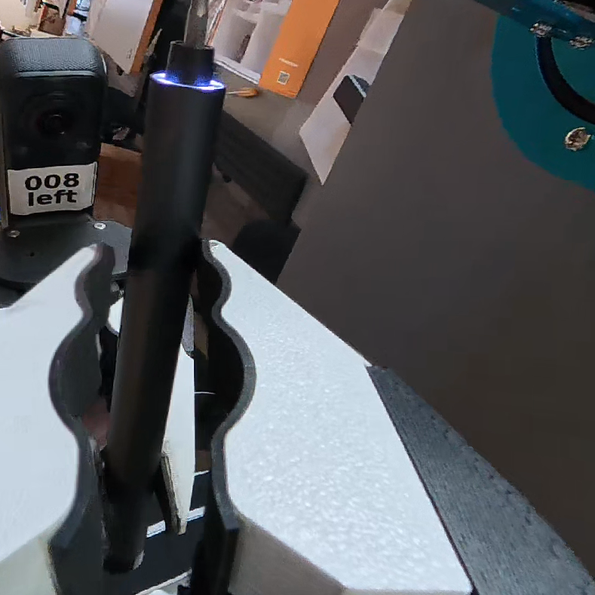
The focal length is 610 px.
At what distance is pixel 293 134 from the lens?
1165mm

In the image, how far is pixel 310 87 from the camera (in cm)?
114.7

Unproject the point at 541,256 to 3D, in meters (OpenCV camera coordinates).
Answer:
(0.092, -0.017, 0.276)

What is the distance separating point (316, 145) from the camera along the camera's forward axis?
42.42 inches

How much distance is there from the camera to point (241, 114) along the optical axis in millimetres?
1387

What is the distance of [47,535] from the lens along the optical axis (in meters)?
0.064

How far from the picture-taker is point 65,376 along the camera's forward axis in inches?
3.59

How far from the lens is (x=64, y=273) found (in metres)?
0.112

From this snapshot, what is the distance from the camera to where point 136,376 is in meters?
0.148

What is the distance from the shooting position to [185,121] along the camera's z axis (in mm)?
123

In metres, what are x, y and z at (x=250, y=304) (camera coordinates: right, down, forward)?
(-0.010, 0.001, 0.111)
